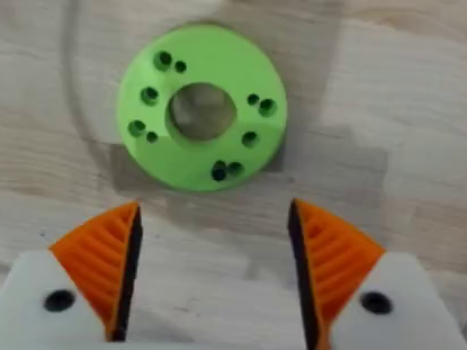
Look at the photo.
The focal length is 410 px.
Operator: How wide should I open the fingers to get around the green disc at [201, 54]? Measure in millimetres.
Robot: Looks like 86 millimetres.
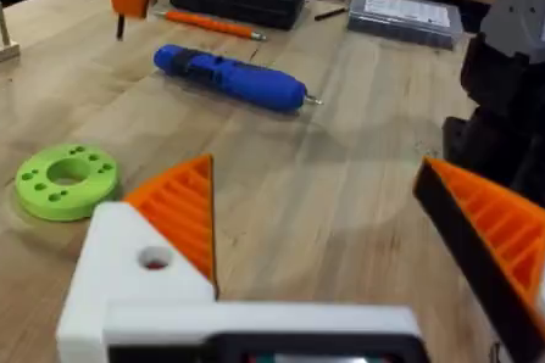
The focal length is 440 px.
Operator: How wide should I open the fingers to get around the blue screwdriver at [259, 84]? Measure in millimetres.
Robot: Looks like 40 millimetres.
